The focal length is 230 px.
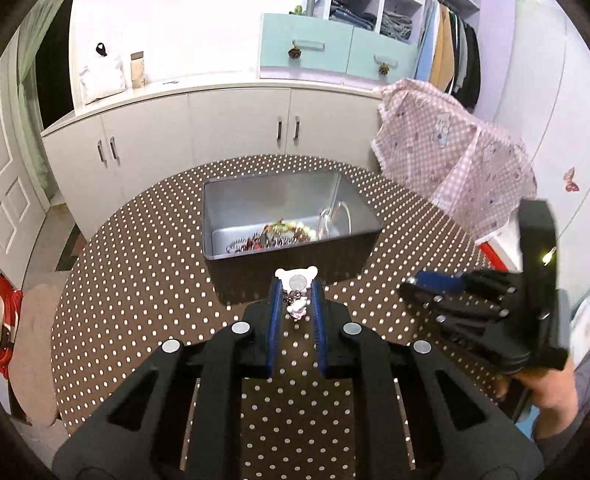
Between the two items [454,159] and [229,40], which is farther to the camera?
[229,40]

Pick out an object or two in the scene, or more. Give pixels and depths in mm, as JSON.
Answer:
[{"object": "dark jewelry box", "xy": [291, 254], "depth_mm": 163}, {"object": "white bear-shaped charm", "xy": [296, 280], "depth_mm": 127}]

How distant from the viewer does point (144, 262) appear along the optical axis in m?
0.205

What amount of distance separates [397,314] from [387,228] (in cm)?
12.3

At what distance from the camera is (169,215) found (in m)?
0.255

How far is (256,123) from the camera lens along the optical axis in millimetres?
774

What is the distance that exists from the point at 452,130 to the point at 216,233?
30.96 inches

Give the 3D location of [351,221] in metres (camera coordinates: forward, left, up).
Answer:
(0.227, -0.057, 0.018)

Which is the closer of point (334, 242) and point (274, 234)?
point (334, 242)

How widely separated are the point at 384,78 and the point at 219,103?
2.418ft

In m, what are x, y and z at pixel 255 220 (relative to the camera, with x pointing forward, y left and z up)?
(0.252, 0.043, 0.021)

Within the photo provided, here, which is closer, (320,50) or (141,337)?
(141,337)

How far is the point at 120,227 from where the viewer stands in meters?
0.232

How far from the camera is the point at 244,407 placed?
0.431 ft

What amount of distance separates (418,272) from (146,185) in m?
1.005

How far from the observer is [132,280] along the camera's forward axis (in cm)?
18.8

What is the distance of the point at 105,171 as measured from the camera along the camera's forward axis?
2.283 feet

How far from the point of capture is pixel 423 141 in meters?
0.717
